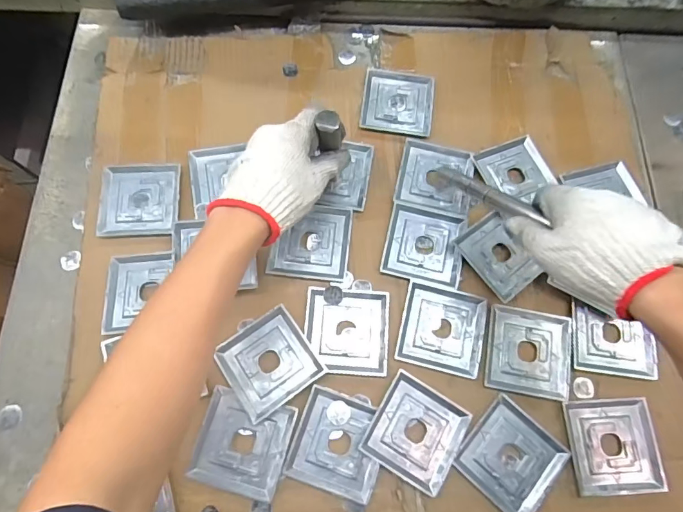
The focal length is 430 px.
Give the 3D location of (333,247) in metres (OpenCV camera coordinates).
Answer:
(-0.009, -0.010, 0.495)

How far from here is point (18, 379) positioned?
17.68 inches

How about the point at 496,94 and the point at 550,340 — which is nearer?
the point at 550,340

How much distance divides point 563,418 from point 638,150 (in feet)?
1.210

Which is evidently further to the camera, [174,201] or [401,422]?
[174,201]

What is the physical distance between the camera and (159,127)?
53.6 centimetres

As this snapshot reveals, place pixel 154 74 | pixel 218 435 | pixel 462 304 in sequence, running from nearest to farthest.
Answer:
1. pixel 218 435
2. pixel 462 304
3. pixel 154 74

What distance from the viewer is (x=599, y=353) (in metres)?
0.465

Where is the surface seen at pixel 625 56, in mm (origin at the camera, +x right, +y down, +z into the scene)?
(411, -288, 616)

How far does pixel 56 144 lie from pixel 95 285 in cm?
19.4

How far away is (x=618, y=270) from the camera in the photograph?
0.993ft

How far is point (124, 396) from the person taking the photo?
260mm

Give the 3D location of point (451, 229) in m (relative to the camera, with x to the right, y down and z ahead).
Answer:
(0.130, -0.032, 0.503)

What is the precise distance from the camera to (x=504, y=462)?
0.432m

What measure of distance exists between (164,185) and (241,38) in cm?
23.6

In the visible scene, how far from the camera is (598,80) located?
589 millimetres

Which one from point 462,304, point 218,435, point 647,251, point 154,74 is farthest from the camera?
point 154,74

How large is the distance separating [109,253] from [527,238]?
443mm

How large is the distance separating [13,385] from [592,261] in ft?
1.846

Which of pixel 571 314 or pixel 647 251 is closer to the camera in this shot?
pixel 647 251

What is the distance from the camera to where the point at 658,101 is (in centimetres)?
59.4

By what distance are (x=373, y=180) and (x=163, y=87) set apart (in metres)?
0.300

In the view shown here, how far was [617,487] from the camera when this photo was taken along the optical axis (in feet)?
1.400
